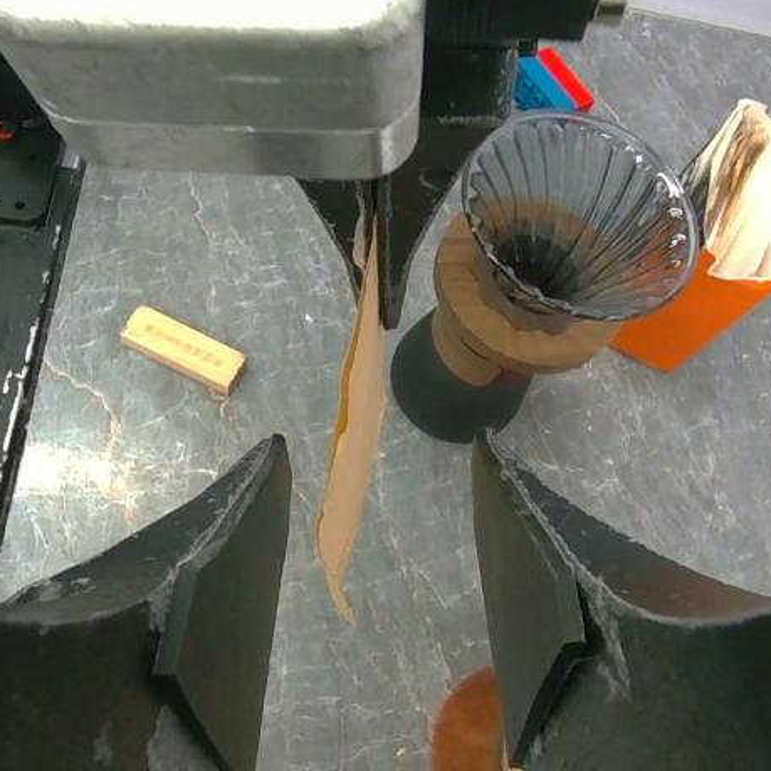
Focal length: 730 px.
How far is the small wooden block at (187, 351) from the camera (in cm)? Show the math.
Real span ~ 7.6 cm
Edges: (128, 322), (238, 376)
Span in pixels = sqrt((238 - 128)**2 + (376 - 322)**2) = 123 px
Distance from the camera = focal length * real span / span in pixels = 730 * 7.6 / 123 = 45.1 cm
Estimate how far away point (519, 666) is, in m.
0.093
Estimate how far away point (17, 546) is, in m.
0.397
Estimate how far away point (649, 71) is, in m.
0.667
